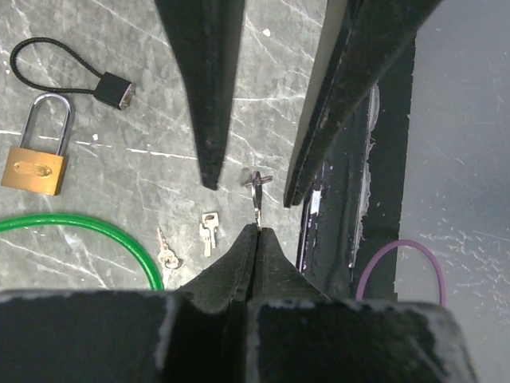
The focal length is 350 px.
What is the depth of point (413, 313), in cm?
3.4
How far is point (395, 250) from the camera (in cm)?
43.7
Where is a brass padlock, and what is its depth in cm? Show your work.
Pixel: (33, 167)
Opposite edges: (29, 191), (49, 92)
Apparent span = sqrt((49 - 29)^2 + (191 - 92)^2) = 101 px
Physical span ≈ 11.4 cm
Distance = focal length * physical span / apparent span = 350 * 11.4 / 101 = 39.5 cm
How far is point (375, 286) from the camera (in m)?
0.431
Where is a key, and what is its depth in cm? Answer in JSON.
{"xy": [170, 261], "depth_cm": 40.2}
